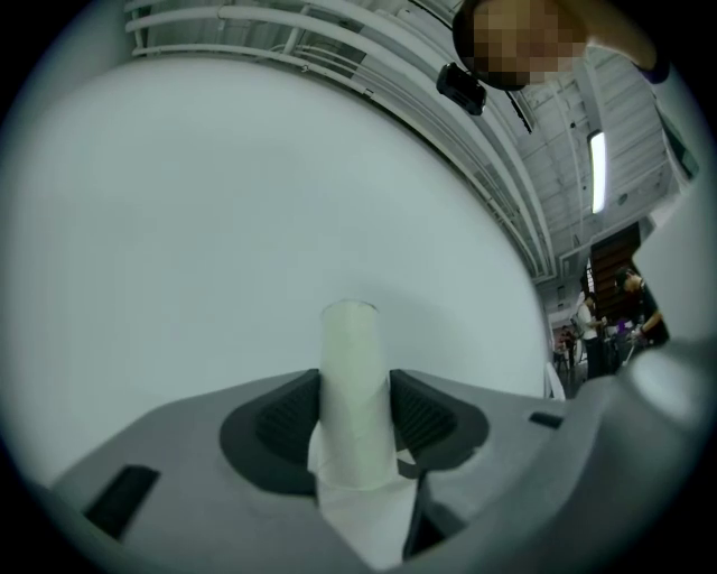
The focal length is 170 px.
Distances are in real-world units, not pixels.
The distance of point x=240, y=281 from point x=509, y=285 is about 1.353m.
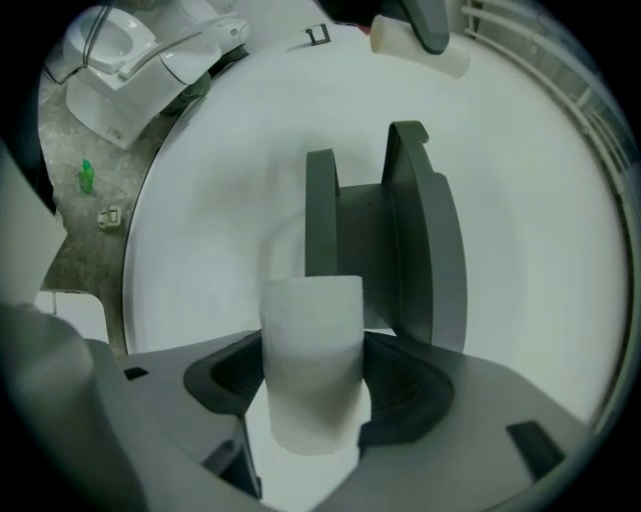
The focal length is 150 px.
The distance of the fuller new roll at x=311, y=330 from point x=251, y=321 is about 0.175m.
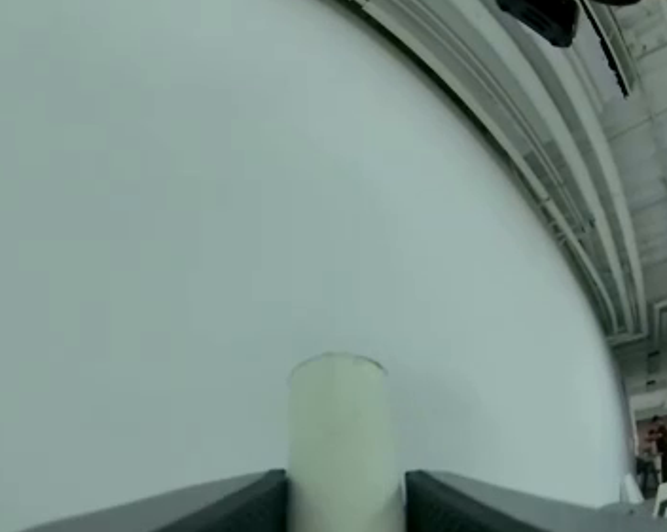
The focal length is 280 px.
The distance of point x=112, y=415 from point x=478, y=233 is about 0.729m.
